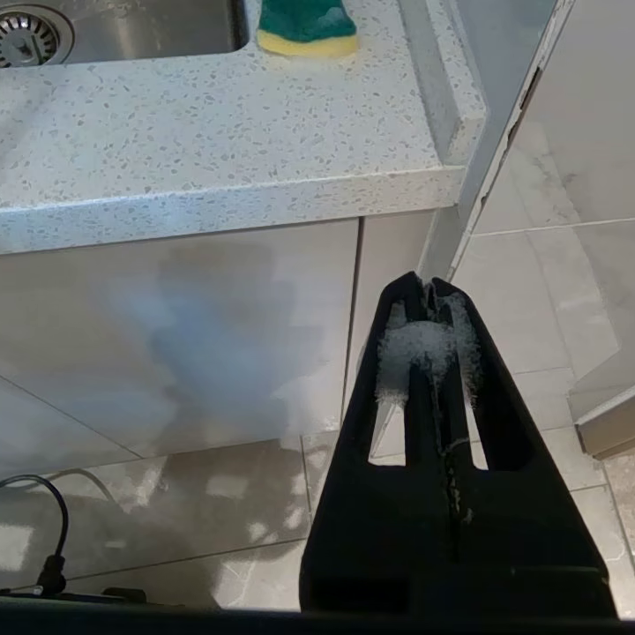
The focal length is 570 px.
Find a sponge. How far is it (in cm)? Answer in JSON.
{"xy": [308, 29], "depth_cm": 31.3}
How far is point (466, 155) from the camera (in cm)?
29.2
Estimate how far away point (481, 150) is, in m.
0.28
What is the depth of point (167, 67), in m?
0.32
